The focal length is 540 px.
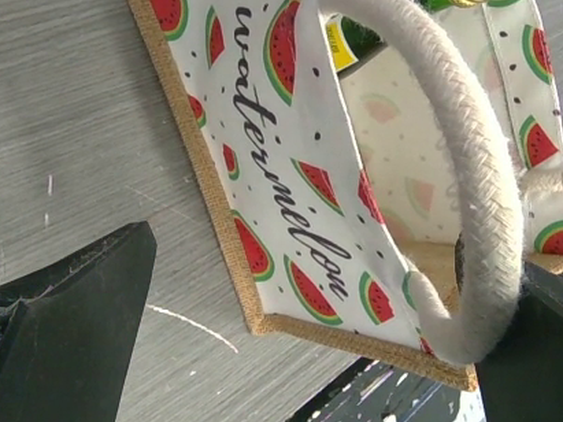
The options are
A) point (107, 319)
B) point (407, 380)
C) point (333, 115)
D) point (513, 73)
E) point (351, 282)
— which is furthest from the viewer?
point (407, 380)

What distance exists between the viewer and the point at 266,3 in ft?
0.70

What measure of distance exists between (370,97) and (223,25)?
0.15 m

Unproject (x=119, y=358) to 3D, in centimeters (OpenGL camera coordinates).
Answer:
(-3.8, -3.5, -13.1)

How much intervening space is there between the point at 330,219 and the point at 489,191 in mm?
143

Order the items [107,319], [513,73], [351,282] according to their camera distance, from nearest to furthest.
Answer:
[107,319]
[351,282]
[513,73]

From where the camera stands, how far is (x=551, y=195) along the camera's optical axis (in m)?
0.28

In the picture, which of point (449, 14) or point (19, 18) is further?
point (449, 14)

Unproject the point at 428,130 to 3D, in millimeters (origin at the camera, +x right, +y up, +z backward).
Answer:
(94, 52, -338)

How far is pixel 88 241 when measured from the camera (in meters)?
0.29

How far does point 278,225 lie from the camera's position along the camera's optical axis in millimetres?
275

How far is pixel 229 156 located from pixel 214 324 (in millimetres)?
109

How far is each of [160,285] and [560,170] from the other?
229 millimetres

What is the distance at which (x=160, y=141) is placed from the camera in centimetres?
30.6

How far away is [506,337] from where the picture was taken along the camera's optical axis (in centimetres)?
10.9

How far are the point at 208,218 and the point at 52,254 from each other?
8.8 cm

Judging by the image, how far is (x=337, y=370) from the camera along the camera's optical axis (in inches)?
15.27

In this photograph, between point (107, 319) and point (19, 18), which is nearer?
point (107, 319)

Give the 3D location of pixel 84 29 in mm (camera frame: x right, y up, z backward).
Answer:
(-103, 95, -279)

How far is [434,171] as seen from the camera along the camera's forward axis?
34.3 centimetres

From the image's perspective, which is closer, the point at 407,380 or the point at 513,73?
the point at 513,73

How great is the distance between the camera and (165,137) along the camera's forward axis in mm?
308

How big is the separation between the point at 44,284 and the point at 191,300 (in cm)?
22.3
